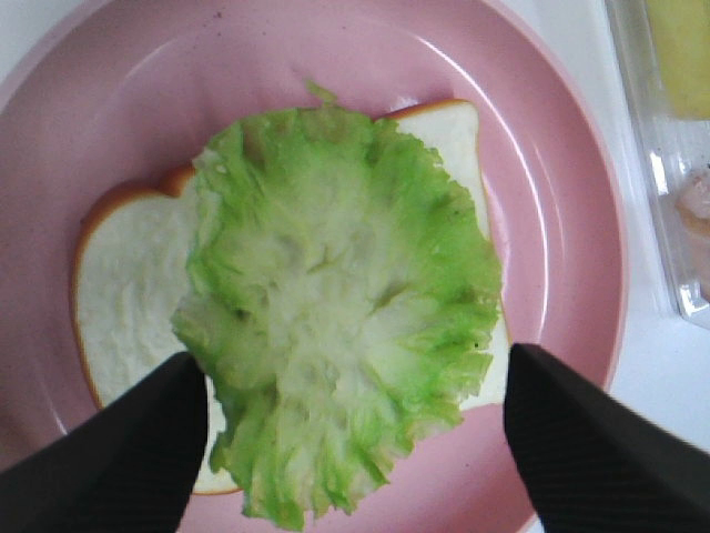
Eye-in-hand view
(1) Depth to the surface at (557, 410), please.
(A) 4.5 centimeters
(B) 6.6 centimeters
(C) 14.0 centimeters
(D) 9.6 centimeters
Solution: (D) 9.6 centimeters
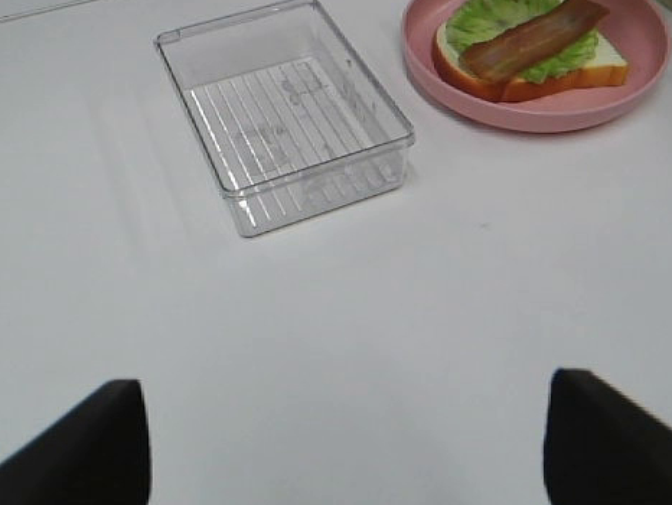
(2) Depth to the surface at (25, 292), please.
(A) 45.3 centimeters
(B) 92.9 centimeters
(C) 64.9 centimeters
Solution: (A) 45.3 centimeters
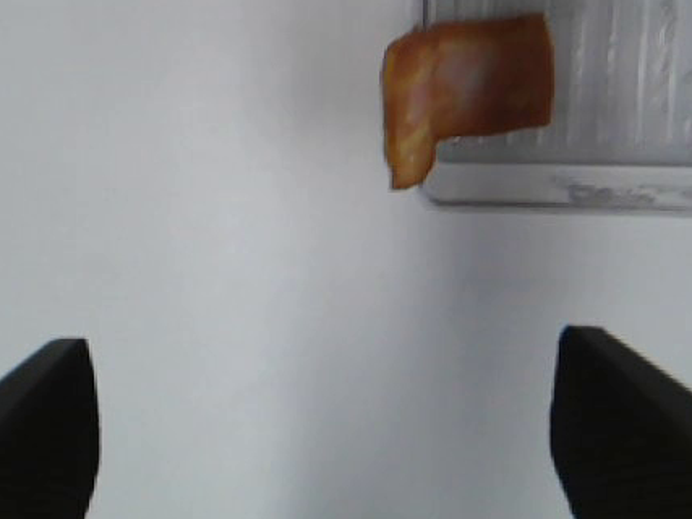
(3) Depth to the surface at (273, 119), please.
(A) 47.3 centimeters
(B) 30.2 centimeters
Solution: (B) 30.2 centimeters
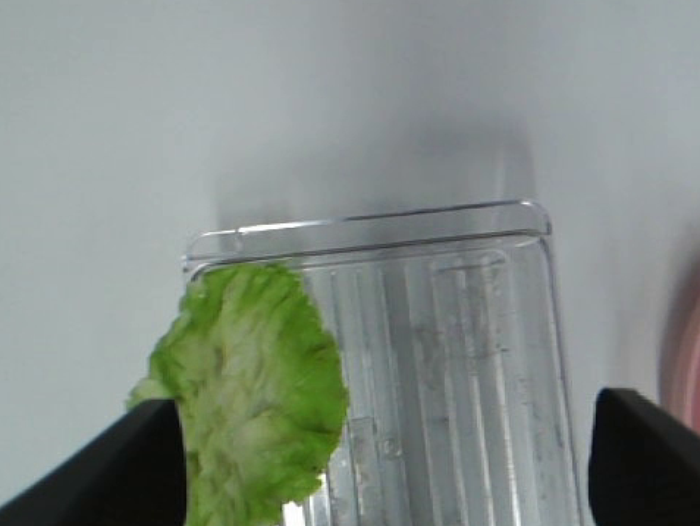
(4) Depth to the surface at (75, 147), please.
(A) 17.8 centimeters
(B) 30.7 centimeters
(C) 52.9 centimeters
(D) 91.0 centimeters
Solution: (B) 30.7 centimeters
